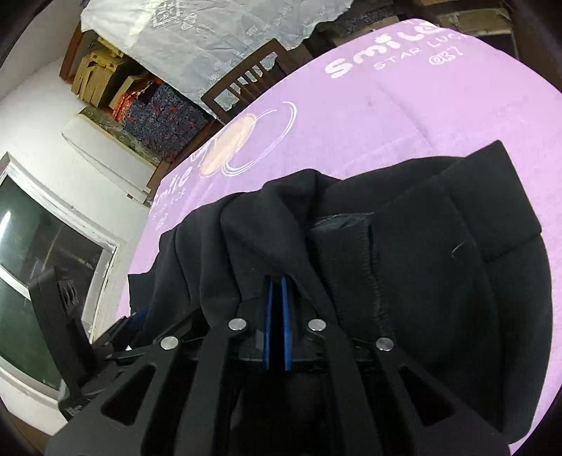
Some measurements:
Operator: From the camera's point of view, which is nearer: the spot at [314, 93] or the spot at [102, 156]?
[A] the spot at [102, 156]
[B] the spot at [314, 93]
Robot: B
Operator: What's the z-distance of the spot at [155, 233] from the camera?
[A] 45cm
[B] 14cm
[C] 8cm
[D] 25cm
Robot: A
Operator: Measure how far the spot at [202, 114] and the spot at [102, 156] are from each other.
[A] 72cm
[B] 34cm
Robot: A
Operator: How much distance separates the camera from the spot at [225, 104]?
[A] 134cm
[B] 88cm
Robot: B
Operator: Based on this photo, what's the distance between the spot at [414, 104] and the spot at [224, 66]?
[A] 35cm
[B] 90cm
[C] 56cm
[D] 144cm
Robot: B
